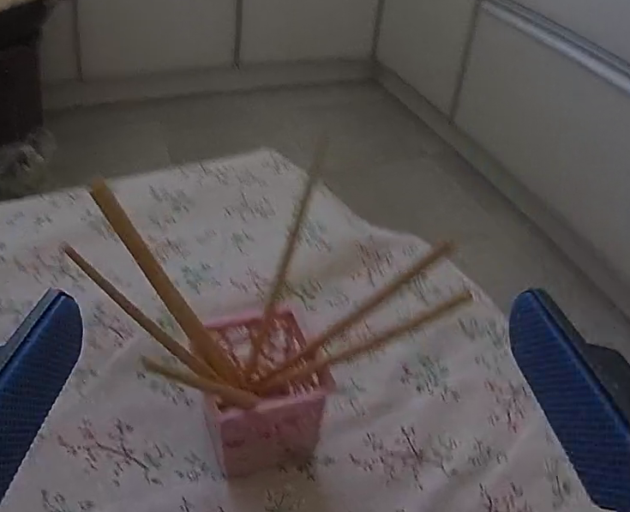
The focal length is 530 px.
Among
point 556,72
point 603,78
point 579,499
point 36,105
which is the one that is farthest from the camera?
point 36,105

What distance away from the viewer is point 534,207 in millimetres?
1034

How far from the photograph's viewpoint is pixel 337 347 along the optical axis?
466mm

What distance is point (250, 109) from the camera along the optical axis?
1.31 m

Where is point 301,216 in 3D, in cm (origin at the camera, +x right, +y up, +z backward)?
(-1.5, 4.3, -57.4)

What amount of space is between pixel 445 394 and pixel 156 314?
25.9cm

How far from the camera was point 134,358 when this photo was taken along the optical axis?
0.42 metres

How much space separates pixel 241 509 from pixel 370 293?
0.25 meters

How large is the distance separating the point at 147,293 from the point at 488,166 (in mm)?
891

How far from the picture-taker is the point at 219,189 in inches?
23.43

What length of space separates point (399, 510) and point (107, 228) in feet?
1.27

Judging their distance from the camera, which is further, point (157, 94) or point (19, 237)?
point (157, 94)

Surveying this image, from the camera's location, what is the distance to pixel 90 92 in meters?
1.19

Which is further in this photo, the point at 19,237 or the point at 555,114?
the point at 555,114

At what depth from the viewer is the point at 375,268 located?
547 millimetres

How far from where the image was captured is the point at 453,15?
1.08m

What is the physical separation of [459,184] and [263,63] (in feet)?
1.99

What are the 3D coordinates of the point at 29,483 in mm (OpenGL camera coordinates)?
(-204, -179, -324)

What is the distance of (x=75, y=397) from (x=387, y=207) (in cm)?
79.5

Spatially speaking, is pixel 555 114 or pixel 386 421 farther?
pixel 555 114

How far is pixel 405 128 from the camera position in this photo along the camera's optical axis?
1.32m

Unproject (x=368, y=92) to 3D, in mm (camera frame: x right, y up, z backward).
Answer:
(154, 462, -1447)

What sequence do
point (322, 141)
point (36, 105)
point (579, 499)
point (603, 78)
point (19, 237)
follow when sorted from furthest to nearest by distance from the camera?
point (322, 141), point (36, 105), point (603, 78), point (19, 237), point (579, 499)
